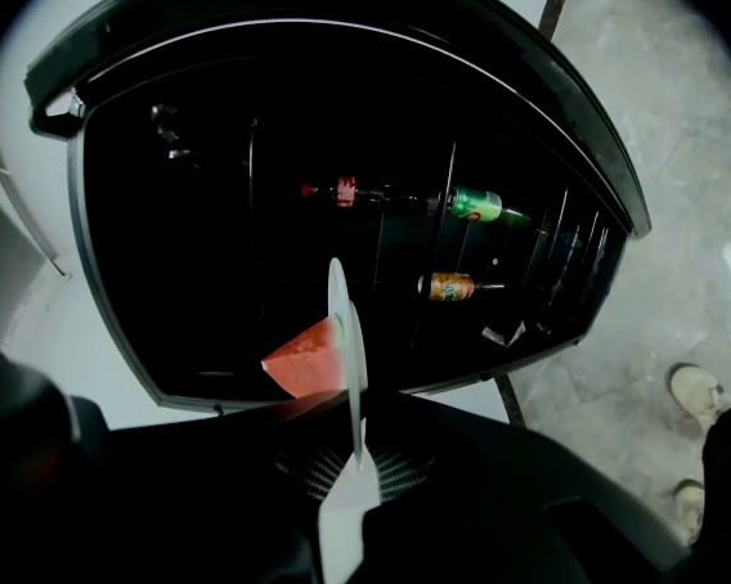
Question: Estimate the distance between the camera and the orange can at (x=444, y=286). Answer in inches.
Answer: about 15.1 inches

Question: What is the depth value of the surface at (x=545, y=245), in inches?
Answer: about 15.7 inches

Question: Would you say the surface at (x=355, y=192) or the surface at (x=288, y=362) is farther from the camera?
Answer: the surface at (x=355, y=192)

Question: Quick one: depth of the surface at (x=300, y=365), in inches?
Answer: about 5.1 inches

